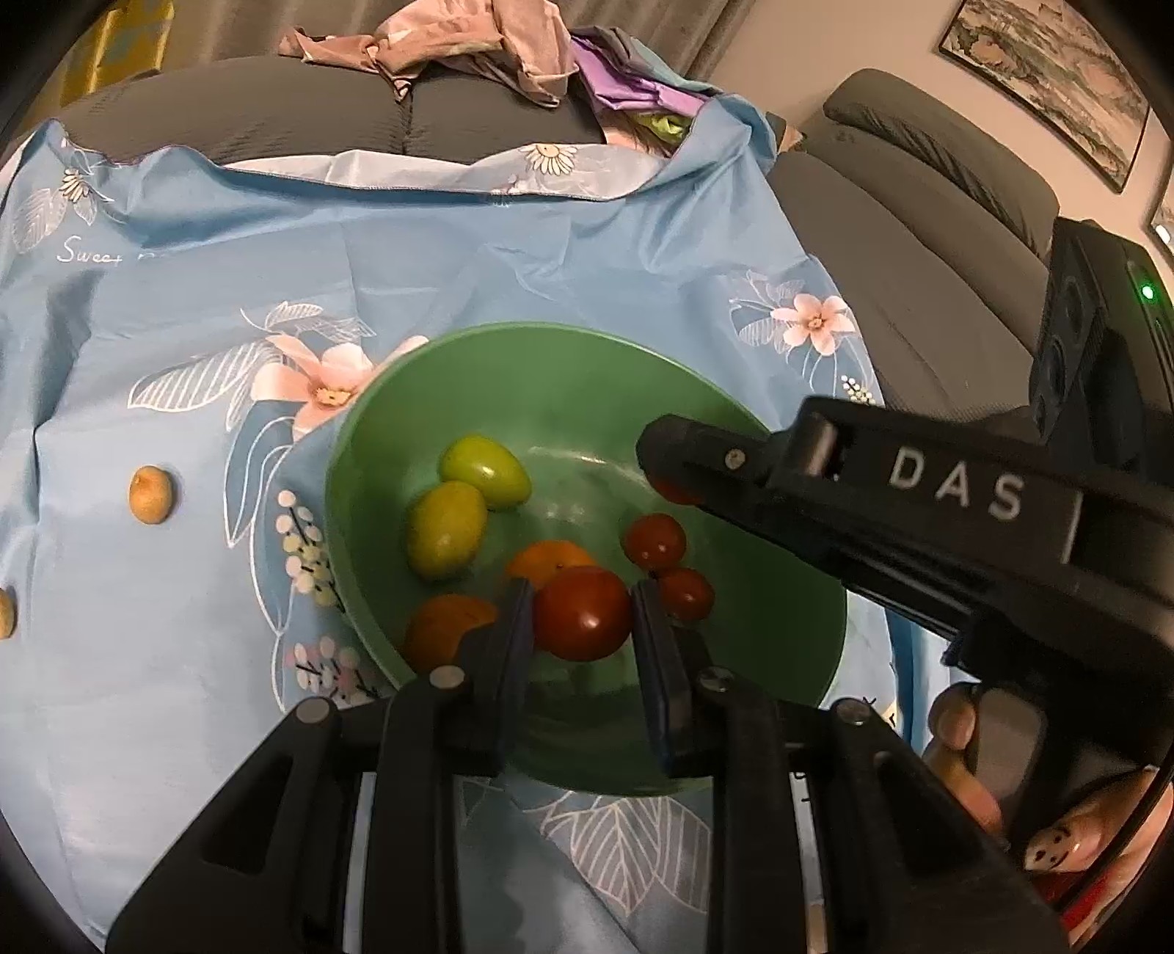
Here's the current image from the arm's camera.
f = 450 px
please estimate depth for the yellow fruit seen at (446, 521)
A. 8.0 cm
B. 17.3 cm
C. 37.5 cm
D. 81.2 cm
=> B.
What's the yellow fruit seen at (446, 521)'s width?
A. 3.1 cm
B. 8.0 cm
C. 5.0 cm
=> A.
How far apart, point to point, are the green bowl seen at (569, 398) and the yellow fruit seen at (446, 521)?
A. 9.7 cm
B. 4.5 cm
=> A.
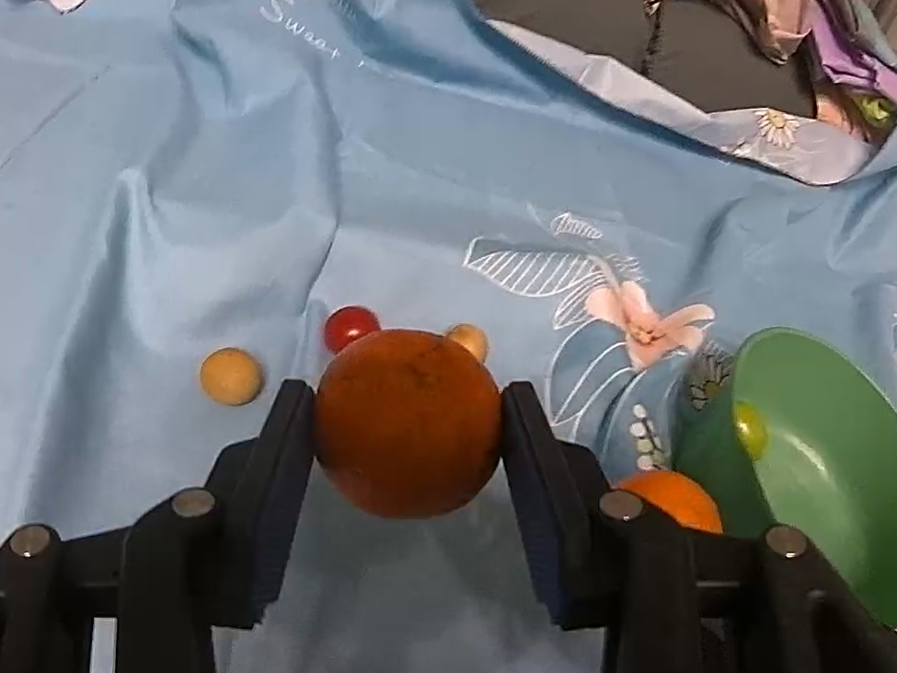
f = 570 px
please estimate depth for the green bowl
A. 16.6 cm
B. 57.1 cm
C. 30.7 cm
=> C.
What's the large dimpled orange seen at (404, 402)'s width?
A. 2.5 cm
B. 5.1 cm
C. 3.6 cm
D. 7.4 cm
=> C.
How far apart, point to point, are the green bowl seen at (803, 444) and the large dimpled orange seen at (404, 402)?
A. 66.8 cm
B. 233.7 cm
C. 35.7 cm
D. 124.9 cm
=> C.
